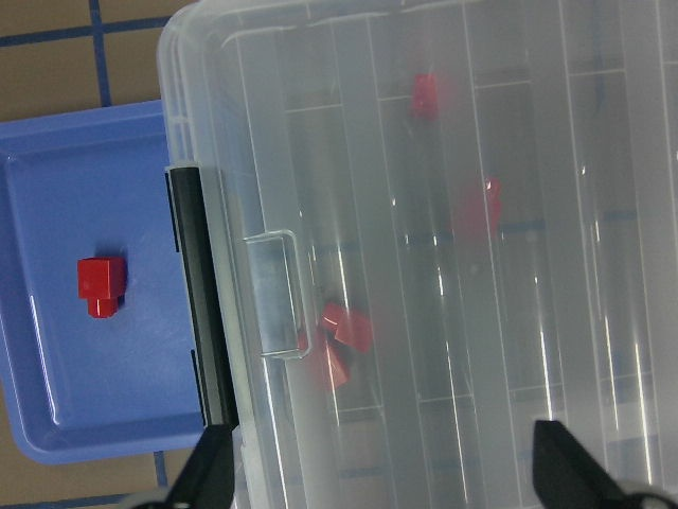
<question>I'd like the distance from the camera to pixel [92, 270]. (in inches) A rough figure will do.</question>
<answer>18</answer>
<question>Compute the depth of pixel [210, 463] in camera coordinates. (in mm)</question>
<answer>123</answer>
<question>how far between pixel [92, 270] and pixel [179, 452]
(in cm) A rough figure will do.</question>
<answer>20</answer>
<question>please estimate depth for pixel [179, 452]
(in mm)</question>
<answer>505</answer>
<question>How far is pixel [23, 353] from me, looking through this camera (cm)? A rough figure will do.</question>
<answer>48</answer>
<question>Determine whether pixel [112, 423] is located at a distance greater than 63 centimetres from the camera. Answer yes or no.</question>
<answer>No.</answer>
